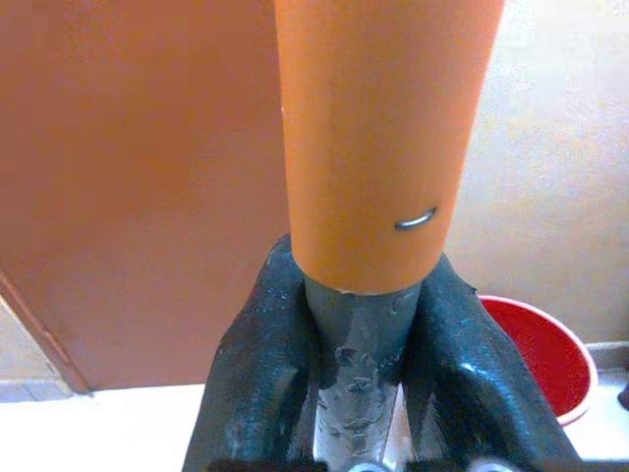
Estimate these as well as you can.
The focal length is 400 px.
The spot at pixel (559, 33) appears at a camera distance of 52.2 centimetres.
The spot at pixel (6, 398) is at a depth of 96.5 centimetres.
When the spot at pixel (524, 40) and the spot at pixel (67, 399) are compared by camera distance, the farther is the spot at pixel (67, 399).
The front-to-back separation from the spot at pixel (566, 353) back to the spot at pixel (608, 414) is 15.0 centimetres.
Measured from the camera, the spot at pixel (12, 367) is 91.9 centimetres away.
